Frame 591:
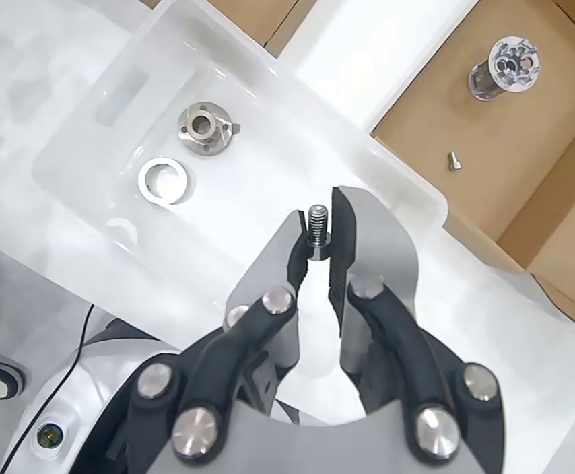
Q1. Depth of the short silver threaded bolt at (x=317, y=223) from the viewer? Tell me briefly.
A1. I'd say 12.0 centimeters.

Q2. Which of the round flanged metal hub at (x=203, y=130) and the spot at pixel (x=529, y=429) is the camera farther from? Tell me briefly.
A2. Looks like the spot at pixel (x=529, y=429).

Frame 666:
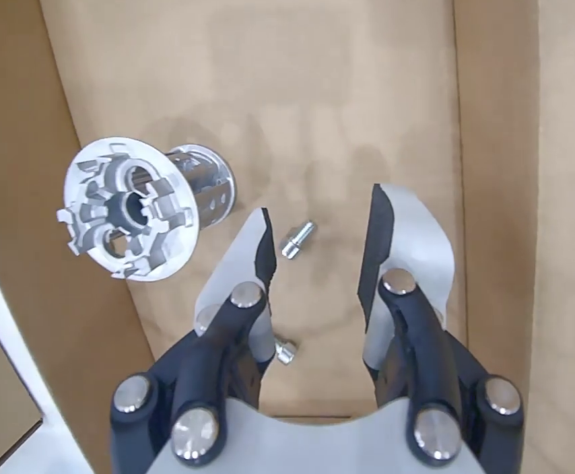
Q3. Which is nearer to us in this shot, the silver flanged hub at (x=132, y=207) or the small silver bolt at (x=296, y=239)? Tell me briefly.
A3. It's the silver flanged hub.

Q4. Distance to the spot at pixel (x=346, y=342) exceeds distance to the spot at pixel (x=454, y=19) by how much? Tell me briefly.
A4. The spot at pixel (x=346, y=342) is farther by 7.9 centimeters.

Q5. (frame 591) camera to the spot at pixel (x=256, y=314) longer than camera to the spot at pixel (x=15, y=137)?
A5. no

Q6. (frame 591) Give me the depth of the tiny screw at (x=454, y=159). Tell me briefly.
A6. That's 34.6 centimeters.

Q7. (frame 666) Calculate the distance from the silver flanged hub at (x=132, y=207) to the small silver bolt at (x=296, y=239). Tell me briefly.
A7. About 7.6 centimeters.

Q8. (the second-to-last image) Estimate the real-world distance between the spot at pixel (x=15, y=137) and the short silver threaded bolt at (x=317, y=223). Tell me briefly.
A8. It's about 39.0 centimeters.

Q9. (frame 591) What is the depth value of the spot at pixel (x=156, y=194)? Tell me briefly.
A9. Somewhere near 36.3 centimeters.

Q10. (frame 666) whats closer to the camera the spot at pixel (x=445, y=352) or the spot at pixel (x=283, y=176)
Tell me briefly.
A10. That's the spot at pixel (x=445, y=352).

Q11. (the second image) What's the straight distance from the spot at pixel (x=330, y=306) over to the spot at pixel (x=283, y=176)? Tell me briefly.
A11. About 7.9 centimeters.

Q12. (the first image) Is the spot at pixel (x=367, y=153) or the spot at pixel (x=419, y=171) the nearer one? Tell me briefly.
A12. Should be the spot at pixel (x=367, y=153).

